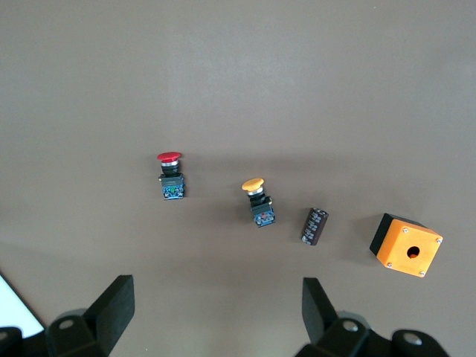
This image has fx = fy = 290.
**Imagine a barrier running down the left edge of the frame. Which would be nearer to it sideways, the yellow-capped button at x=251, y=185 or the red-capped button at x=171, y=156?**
the red-capped button

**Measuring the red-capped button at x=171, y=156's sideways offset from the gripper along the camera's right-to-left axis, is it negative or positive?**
positive

